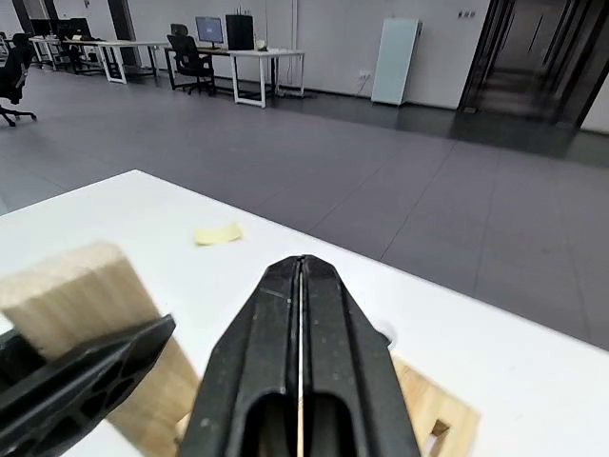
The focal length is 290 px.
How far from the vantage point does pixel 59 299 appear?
0.11 m

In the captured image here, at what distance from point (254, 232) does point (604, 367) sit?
19.86 inches

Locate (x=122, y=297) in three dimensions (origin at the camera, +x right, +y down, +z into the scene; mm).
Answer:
(-80, 23, 128)

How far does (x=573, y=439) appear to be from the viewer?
26.4cm

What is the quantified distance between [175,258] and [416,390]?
0.37 m

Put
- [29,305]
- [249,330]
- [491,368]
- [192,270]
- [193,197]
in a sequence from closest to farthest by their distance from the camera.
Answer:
[249,330] → [29,305] → [491,368] → [192,270] → [193,197]

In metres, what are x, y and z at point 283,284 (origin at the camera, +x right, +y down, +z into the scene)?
(-0.005, 0.010, 0.077)

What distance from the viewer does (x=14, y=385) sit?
110 mm

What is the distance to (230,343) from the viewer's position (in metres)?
0.06

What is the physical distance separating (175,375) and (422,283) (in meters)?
0.36

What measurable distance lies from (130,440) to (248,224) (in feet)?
1.34

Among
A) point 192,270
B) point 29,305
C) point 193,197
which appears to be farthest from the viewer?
point 193,197

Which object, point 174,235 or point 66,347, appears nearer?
point 66,347

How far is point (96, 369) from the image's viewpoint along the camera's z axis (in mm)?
114

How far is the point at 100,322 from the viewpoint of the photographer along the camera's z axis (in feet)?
0.41

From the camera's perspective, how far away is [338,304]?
7.0 cm

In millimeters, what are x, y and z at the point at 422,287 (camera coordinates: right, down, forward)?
(174, 61, 419)

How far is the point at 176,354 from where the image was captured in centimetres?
15.8

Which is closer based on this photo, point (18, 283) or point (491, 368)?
point (18, 283)

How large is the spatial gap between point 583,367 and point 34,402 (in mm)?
484

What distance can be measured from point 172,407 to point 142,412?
17 millimetres

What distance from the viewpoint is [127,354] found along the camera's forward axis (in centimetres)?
12.3

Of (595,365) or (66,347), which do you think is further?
(595,365)
